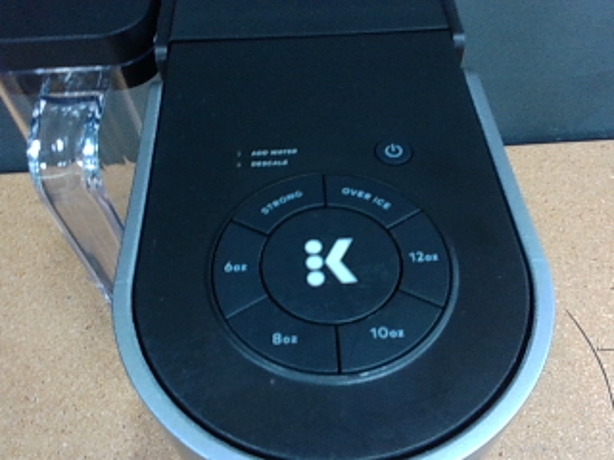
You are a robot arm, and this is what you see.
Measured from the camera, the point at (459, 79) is 22.1 cm away.
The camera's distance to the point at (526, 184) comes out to 58.5 cm.
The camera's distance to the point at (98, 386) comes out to 46.4 cm.
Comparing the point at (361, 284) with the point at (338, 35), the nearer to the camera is the point at (361, 284).
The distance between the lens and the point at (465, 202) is 18.5 cm.
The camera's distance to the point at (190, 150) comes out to 20.0 cm.
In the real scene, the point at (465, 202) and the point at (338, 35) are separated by 9.6 cm, point to point.
